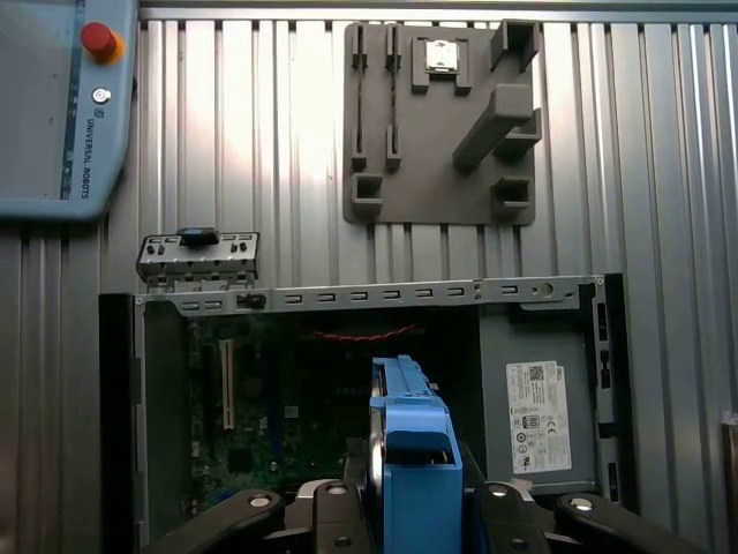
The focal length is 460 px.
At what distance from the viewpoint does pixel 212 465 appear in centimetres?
44.4

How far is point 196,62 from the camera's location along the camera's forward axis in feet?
1.606

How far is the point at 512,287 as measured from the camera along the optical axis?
0.315 m

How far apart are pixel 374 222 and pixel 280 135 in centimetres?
13.7

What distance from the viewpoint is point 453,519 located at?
4.43 inches

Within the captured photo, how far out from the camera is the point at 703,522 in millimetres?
483

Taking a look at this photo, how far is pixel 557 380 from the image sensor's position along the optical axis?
32.6cm

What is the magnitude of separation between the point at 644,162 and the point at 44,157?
2.075ft

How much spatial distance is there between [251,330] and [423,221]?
210 millimetres

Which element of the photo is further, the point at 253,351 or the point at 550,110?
the point at 550,110

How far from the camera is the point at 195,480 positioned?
44.3 centimetres

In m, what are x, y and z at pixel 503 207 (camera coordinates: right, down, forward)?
(0.134, -0.076, 0.455)

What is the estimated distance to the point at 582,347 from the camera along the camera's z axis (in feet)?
1.077

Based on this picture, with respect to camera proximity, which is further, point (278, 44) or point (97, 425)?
point (278, 44)

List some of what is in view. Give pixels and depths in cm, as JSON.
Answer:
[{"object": "ribbed table", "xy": [301, 151], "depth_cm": 48.9}]

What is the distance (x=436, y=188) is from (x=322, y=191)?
0.122m

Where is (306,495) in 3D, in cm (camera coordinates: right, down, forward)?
(-1.6, 5.4, 11.5)

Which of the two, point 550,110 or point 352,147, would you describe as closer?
point 352,147
